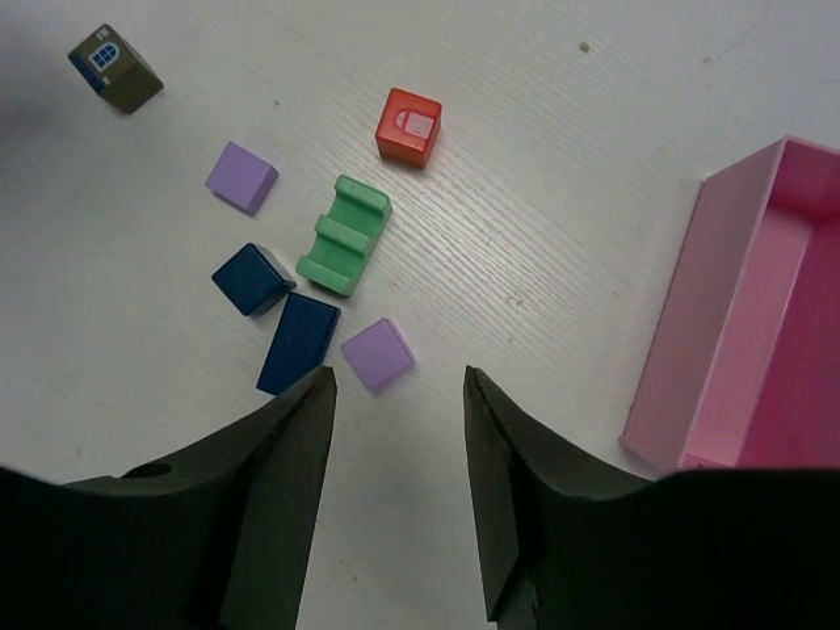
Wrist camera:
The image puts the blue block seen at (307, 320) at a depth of 29.3 cm.
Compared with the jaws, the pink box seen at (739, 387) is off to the right.
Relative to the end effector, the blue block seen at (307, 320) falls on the left.
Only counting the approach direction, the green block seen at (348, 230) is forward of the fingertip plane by 13.2 cm.
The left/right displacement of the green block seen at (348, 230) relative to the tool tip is 3.3 cm left.
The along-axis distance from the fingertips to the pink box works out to 8.2 cm.
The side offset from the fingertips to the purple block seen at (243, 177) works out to 9.6 cm left.
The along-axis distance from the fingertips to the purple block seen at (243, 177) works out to 16.7 cm.
